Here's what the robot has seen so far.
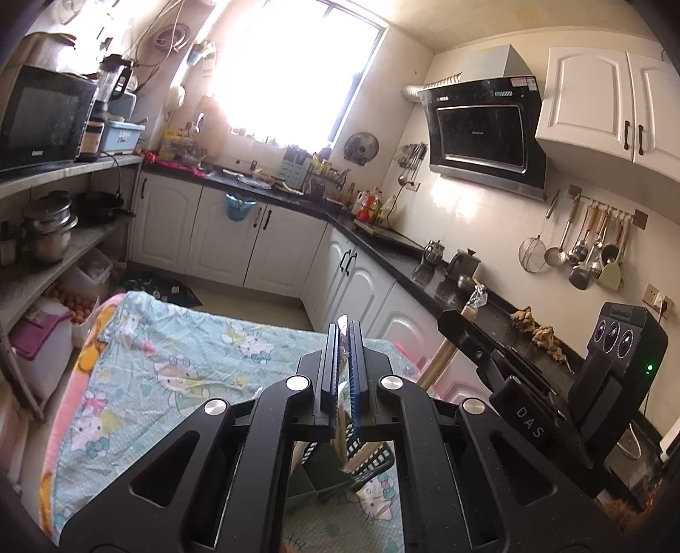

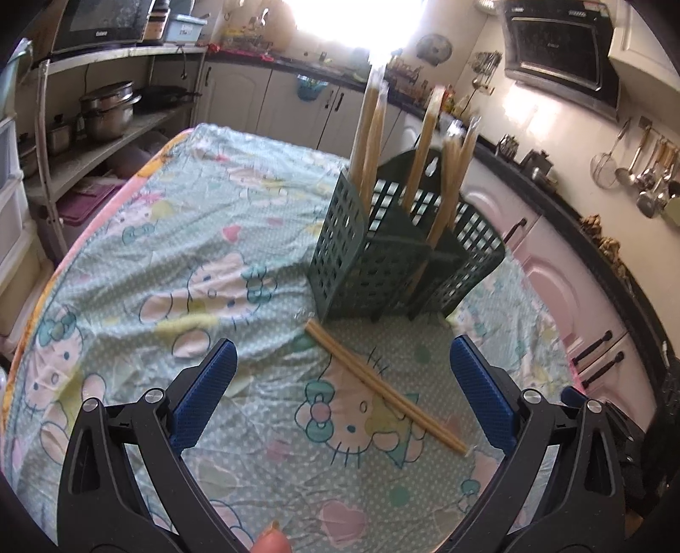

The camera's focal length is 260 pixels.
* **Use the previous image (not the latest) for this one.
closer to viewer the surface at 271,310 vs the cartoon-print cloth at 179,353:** The cartoon-print cloth at 179,353.
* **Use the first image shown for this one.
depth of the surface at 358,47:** 1.7 metres.
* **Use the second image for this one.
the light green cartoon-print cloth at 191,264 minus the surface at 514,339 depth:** -0.1 metres.
